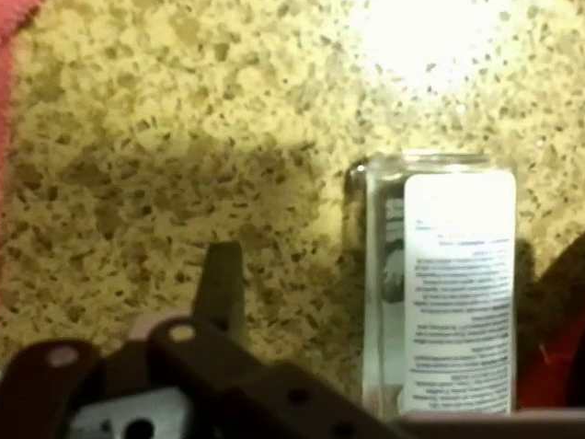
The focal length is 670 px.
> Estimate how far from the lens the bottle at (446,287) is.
16.4 cm
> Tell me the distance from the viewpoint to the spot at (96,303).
18.0 cm
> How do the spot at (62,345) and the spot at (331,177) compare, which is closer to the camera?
the spot at (62,345)
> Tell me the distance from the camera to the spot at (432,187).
16.1 cm
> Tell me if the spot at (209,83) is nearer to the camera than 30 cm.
yes
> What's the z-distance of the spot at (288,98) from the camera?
17.7 cm
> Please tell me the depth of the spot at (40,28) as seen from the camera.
16.7 cm
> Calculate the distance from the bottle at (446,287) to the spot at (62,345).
9.3 cm
